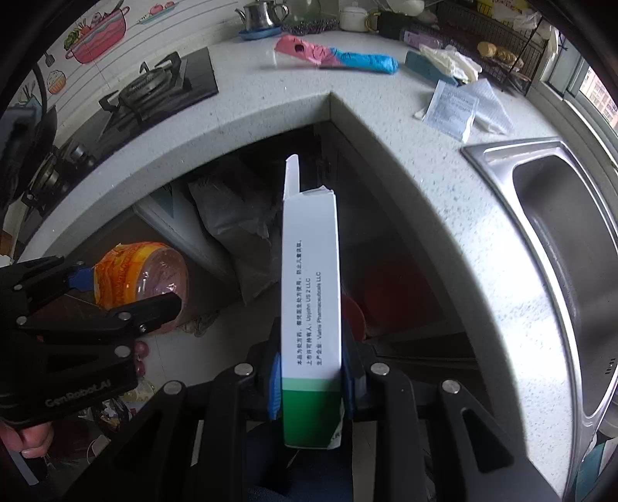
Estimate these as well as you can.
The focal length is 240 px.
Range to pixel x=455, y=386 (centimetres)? Approx. 6.1 centimetres.
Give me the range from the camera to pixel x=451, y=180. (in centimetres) Approx. 17.7 centimetres.
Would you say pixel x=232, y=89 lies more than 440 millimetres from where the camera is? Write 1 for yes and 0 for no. 0
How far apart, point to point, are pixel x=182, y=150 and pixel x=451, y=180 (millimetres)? Approx. 292 millimetres.
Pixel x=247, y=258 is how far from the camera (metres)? Approx. 0.780 metres.
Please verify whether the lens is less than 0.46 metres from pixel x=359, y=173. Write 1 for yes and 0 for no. 1
